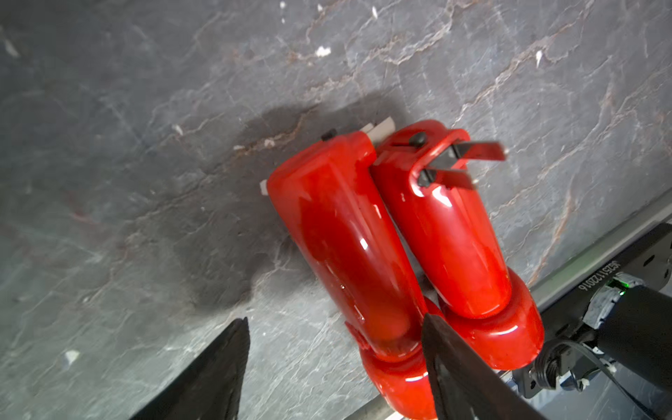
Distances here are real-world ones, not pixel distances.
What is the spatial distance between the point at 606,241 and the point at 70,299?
0.349 metres

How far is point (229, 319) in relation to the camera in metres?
0.109

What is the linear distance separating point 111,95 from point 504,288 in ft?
0.552

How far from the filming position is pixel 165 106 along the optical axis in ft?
0.269

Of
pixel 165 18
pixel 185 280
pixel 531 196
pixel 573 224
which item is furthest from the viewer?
pixel 573 224

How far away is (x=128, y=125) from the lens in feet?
0.262

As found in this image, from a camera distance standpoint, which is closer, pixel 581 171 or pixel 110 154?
pixel 110 154

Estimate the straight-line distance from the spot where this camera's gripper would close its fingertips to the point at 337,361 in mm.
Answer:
56

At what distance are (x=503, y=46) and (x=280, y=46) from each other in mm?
113

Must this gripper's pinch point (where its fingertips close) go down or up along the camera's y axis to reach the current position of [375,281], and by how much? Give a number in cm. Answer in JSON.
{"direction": "up", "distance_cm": 2.3}

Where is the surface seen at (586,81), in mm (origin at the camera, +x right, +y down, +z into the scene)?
(156, -69, 146)

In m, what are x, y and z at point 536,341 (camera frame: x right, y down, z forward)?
(0.097, 0.064, 0.114)

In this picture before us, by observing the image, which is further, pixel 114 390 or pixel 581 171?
pixel 581 171

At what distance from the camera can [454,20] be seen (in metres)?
0.108

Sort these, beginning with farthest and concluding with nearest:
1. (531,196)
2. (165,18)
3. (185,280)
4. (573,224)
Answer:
1. (573,224)
2. (531,196)
3. (185,280)
4. (165,18)

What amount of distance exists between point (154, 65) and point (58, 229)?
6.2 centimetres

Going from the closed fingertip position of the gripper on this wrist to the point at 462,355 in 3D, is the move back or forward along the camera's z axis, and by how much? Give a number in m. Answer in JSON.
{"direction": "back", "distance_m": 0.027}

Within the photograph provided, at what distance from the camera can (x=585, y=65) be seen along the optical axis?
0.467ft

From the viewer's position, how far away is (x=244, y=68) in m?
0.087

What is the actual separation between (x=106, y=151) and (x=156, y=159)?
0.014 m

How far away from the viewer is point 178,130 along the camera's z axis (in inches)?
3.34

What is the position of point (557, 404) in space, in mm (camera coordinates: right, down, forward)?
(229, 198, 243)

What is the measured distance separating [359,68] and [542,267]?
19.7 centimetres

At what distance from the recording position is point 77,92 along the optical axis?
7.4 cm

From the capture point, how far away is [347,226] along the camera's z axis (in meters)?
0.079

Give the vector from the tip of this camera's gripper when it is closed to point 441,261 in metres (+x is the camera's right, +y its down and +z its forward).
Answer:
(0.043, -0.027, 0.002)

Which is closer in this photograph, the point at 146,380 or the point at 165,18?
the point at 165,18
